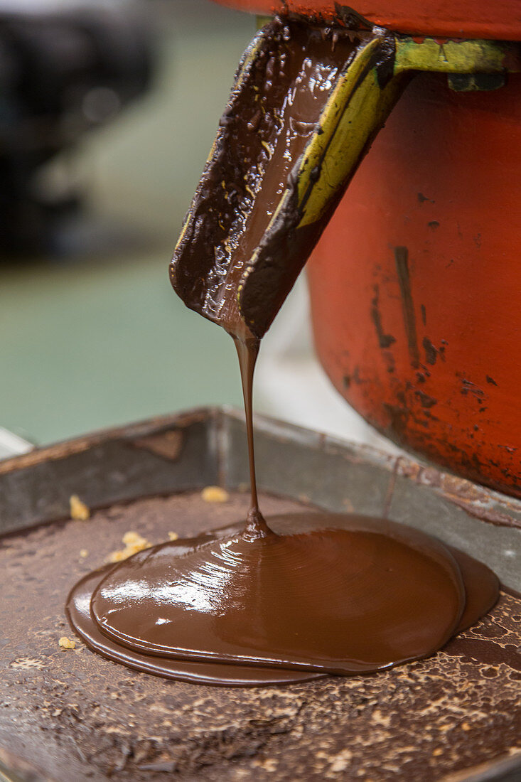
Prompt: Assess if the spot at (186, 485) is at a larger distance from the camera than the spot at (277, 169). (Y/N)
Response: Y

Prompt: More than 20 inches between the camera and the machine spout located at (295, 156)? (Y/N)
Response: Y

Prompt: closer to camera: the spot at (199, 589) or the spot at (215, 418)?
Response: spot at (199, 589)

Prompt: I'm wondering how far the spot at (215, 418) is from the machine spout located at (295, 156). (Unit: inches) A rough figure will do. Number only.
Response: 11

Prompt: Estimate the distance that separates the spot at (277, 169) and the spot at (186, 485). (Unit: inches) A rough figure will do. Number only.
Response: 11

